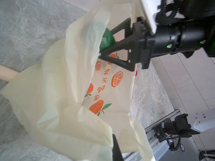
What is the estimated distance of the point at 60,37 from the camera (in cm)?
37.7

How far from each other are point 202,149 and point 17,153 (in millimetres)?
1025

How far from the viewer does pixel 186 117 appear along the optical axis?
413 mm

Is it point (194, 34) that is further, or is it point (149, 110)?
point (149, 110)

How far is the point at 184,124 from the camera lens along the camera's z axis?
40.3 centimetres

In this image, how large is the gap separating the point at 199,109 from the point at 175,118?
0.324m

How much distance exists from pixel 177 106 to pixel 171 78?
0.685 ft

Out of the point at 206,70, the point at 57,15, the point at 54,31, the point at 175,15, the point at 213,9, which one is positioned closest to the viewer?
the point at 213,9

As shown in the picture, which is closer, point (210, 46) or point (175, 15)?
point (210, 46)

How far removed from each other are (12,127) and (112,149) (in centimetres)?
27.8

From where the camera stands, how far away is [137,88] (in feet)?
1.747

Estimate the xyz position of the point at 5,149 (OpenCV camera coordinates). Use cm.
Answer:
(-22.3, 14.2, 19.3)

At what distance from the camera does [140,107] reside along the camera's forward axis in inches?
19.00

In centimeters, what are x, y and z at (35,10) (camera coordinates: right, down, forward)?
(-27.9, -25.5, 36.3)

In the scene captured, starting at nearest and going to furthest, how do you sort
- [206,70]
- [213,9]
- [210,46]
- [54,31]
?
[213,9] → [210,46] → [54,31] → [206,70]

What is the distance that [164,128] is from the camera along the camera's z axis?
48.0 centimetres

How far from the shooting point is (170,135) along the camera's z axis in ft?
1.590

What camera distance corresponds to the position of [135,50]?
146 millimetres

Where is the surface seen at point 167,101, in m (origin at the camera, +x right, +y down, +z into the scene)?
(0.467, 0.153, 0.681)

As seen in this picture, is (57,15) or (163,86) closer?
(57,15)

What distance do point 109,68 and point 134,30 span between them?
0.107 metres

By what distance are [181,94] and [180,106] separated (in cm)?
9.7

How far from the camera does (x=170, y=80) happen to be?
73.6cm
